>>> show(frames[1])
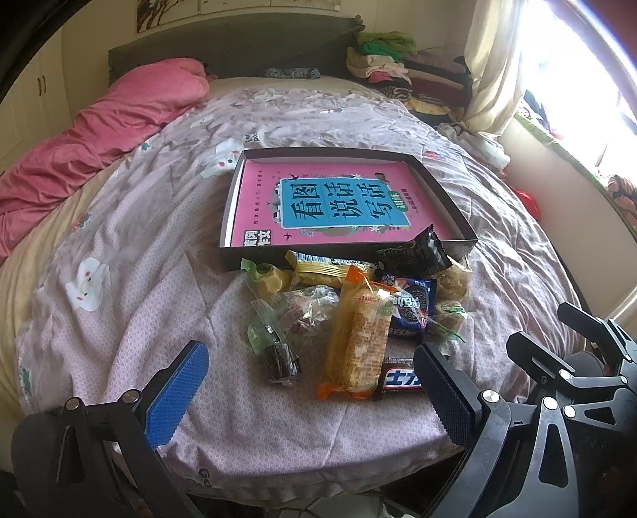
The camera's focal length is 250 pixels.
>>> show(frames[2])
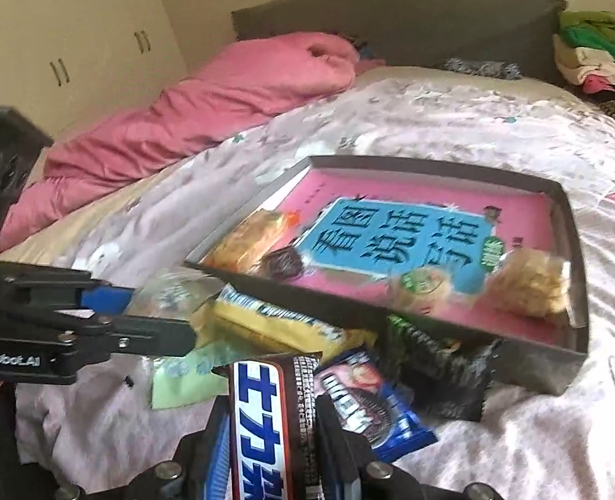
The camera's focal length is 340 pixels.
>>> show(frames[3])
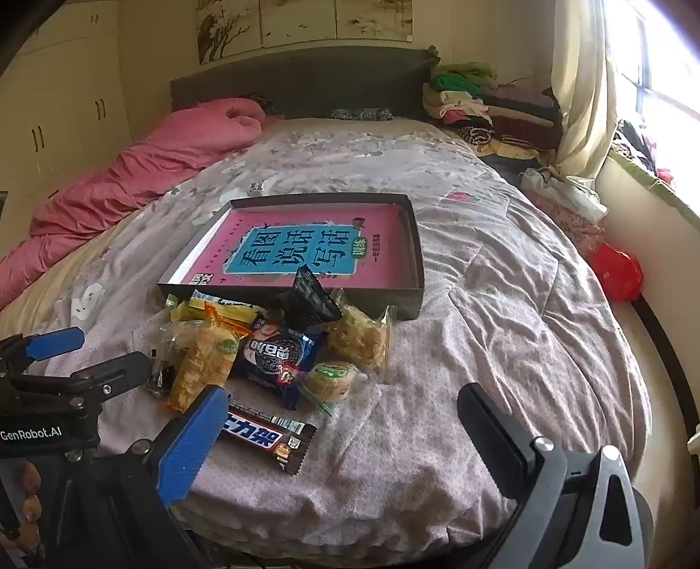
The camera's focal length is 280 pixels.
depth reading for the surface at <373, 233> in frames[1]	28.9 cm
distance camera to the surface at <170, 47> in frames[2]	242.7 cm
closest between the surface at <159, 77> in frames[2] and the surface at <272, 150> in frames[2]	the surface at <272, 150> in frames[2]
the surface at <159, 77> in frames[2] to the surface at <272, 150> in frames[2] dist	254.6 cm
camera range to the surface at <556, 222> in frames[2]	25.2 cm
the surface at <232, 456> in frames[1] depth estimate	14.3 cm
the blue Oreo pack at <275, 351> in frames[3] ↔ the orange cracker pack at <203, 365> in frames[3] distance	6.1 cm
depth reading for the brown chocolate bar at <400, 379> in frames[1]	17.9 cm
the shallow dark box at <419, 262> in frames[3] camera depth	28.0 cm
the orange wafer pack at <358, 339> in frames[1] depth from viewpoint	17.3 cm
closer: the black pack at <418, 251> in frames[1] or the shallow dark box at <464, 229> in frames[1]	the black pack
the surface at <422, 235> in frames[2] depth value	28.3 cm
